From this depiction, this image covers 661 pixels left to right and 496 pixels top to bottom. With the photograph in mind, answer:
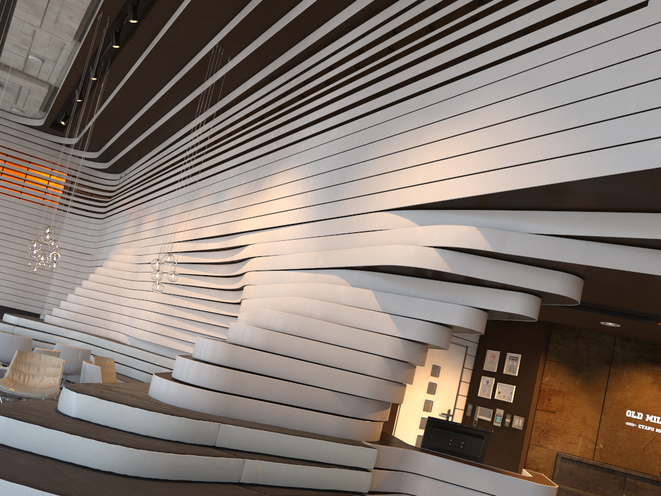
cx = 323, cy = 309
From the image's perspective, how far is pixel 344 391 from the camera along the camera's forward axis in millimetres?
4563

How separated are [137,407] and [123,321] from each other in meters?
8.27

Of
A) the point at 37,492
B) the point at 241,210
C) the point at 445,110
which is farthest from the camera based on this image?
the point at 241,210

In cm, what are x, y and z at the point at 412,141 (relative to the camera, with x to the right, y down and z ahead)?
(76, -145, 491)

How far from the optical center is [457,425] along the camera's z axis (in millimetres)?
5176

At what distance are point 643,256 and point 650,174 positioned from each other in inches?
32.5

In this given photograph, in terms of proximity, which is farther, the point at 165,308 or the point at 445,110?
the point at 165,308

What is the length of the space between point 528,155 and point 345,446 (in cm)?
243

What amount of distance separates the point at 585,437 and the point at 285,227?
4.22 meters

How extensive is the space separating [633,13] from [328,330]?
297 cm

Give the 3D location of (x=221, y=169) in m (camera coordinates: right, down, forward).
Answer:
(-1.58, -2.17, 8.81)

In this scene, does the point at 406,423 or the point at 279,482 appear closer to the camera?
the point at 279,482

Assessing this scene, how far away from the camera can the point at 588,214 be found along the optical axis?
3.88m

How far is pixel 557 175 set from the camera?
3565 mm

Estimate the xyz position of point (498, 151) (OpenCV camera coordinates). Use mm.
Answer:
(1236, -1122, 4040)

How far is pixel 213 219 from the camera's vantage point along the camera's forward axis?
8557 mm

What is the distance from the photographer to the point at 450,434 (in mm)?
5179

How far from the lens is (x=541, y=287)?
4.22 m

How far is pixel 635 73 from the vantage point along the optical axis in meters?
3.29

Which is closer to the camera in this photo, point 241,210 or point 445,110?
point 445,110

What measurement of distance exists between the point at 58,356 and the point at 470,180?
20.8 feet

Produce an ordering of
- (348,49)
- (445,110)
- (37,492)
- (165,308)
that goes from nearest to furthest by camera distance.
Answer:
(37,492) < (445,110) < (348,49) < (165,308)

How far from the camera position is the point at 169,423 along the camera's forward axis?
3705mm
